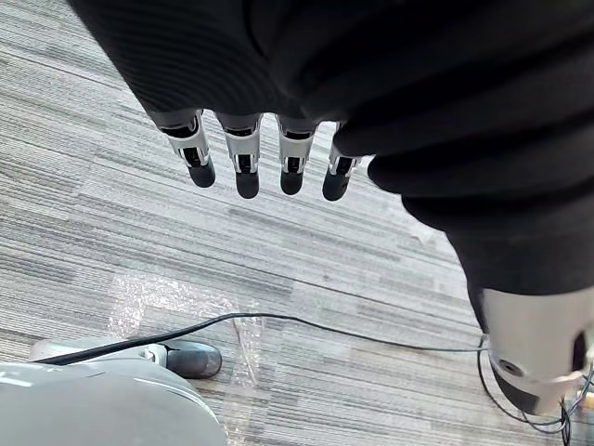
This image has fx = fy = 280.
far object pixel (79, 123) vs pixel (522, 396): pixel (79, 123)
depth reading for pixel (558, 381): 10.2 centimetres
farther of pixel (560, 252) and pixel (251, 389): pixel (251, 389)
